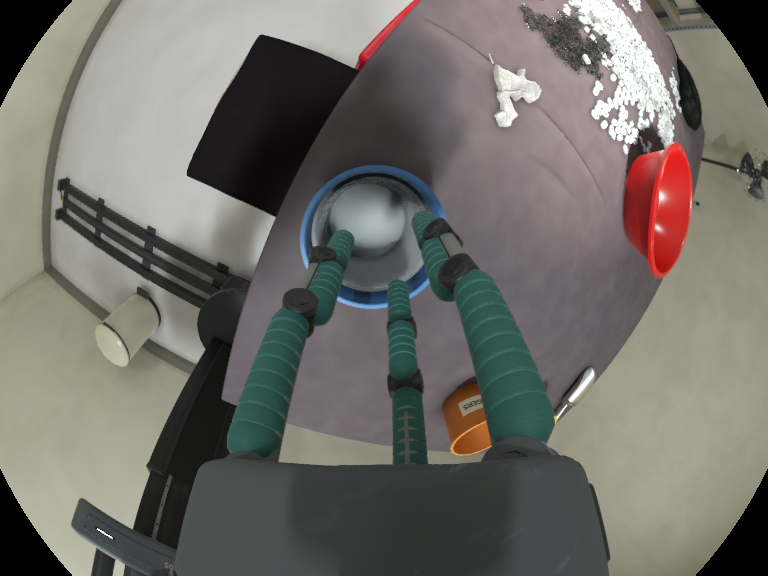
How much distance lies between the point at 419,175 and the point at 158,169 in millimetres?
1244

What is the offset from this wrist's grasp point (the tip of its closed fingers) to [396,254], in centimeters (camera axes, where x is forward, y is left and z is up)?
(13.3, -1.2, 2.1)

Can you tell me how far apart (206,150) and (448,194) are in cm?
52.4

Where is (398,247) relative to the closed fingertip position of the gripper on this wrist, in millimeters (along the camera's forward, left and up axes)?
(140, -15, 30)

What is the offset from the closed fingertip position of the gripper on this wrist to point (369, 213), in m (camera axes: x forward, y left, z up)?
(0.129, 0.020, 0.070)

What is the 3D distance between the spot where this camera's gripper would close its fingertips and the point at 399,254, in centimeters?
13.0

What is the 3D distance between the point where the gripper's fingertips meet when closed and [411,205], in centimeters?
12.1

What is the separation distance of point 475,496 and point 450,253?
3.65 inches

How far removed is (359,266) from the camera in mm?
292

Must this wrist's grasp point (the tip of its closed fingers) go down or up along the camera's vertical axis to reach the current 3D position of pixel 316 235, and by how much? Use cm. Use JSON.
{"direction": "up", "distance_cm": 3.0}

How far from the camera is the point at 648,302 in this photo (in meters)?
0.512

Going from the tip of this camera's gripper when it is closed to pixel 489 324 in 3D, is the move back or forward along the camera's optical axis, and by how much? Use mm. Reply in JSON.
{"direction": "back", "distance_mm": 103}

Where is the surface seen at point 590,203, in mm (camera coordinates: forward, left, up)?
(336, -370, 151)

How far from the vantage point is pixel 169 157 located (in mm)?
750

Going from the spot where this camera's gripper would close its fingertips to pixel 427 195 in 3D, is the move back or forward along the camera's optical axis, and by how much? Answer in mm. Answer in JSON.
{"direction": "forward", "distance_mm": 42}

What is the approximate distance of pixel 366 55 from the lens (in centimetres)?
42.5

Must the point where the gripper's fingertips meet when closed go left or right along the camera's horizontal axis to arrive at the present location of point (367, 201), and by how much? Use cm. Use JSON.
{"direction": "left", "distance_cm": 2.2}

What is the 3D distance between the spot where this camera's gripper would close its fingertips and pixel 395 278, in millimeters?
97

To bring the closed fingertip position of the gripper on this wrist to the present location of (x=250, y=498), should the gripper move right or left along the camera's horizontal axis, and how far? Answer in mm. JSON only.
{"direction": "left", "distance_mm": 19}

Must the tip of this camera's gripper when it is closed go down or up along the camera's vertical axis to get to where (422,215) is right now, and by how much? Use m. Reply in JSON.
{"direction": "up", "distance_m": 0.026}
